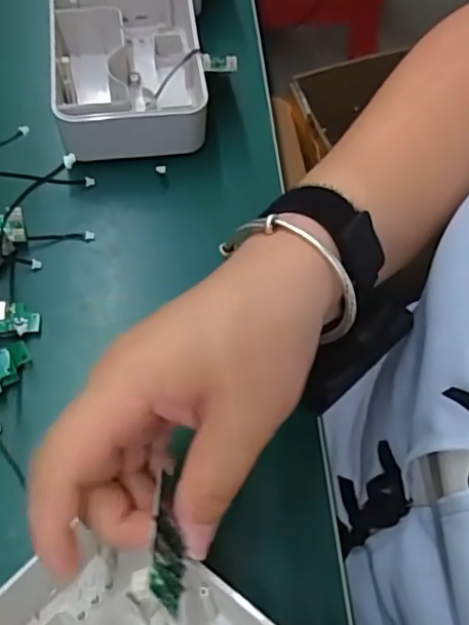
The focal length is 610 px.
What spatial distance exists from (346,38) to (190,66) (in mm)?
1133

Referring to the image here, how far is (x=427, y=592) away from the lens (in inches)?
11.59

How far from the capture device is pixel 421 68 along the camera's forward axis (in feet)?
1.030

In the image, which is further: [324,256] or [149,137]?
[149,137]

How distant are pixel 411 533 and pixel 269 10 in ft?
3.934

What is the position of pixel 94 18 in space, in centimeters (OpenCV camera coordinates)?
(-9.7, -20.3, 41.9)

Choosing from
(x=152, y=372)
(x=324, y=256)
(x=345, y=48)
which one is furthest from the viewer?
(x=345, y=48)

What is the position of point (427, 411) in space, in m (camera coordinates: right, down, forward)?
(0.084, 0.043, 0.271)

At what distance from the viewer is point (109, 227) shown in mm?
390

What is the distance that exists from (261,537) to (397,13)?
1.583 metres

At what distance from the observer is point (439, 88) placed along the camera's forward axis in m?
0.304

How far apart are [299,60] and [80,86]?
3.509ft

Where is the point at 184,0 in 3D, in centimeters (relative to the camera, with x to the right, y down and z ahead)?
(-3.7, -22.4, 44.0)

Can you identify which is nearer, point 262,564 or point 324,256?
point 324,256

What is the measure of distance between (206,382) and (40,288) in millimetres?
187

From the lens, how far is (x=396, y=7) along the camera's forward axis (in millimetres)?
1548

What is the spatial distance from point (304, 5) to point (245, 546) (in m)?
1.242

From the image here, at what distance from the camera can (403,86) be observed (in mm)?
310

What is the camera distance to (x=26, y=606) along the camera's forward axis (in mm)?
276

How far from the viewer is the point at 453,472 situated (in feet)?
0.830

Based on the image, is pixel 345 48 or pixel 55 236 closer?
pixel 55 236

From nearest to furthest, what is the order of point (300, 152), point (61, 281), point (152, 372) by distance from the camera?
point (152, 372) < point (61, 281) < point (300, 152)

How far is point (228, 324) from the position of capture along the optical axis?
230mm
